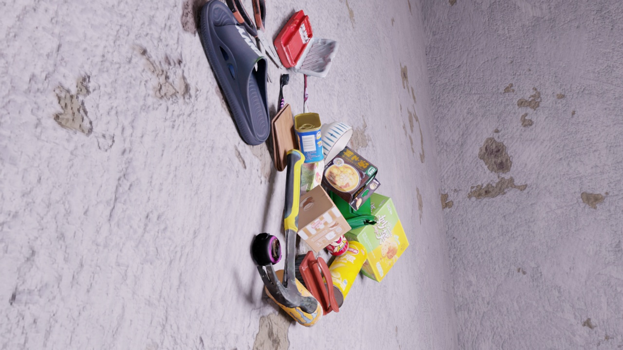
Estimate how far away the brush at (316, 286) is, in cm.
94.3
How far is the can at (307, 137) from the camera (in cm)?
99.7
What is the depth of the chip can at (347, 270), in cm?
108.0
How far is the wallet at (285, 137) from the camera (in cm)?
93.8
